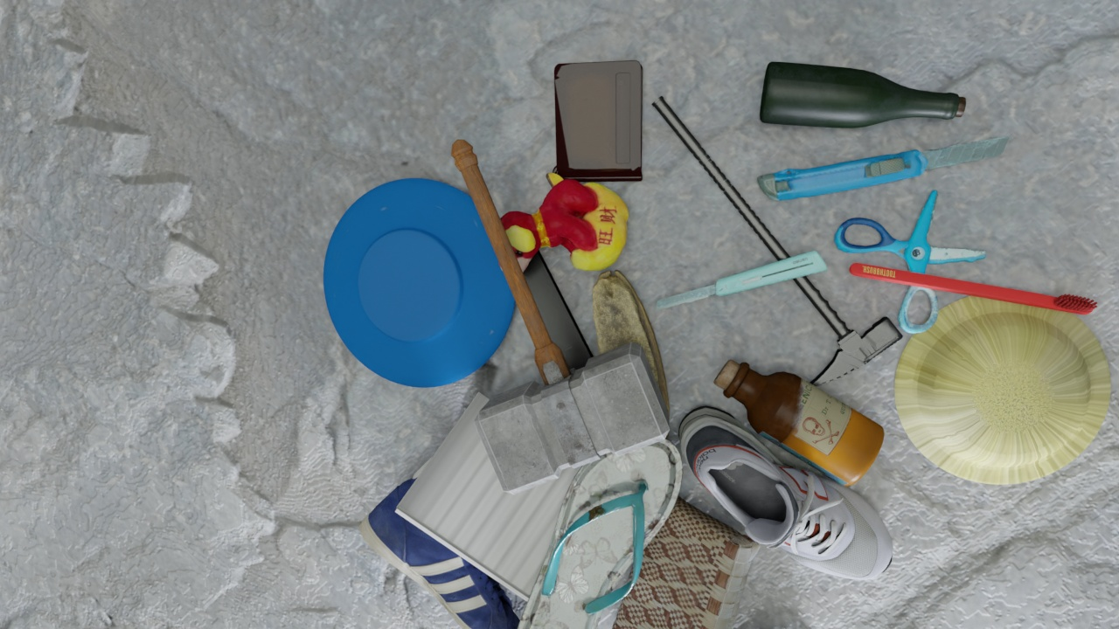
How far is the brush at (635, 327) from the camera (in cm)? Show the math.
Edges: (618, 270), (667, 417)
True span across the view ≈ 15.5 cm
Span in pixels = √((667 - 618)² + (417 - 270)²) = 155 px
Focal length ≈ 800 px
Depth = focal length · true span / span in pixels = 800 · 15.5 / 155 = 80.0 cm
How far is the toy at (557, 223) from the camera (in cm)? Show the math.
Edges: (500, 219), (628, 219)
True span across the view ≈ 12.6 cm
Span in pixels = 628 - 500 = 128 px
Depth = focal length · true span / span in pixels = 800 · 12.6 / 128 = 78.8 cm
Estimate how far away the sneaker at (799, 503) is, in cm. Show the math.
Edges: (679, 434), (889, 565)
True span across the view ≈ 23.1 cm
Span in pixels = √((889 - 679)² + (565 - 434)²) = 248 px
Depth = focal length · true span / span in pixels = 800 · 23.1 / 248 = 74.5 cm
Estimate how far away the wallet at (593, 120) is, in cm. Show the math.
Edges: (597, 62), (597, 181)
True span across the view ≈ 11.9 cm
Span in pixels = 181 - 62 = 119 px
Depth = focal length · true span / span in pixels = 800 · 11.9 / 119 = 80.0 cm
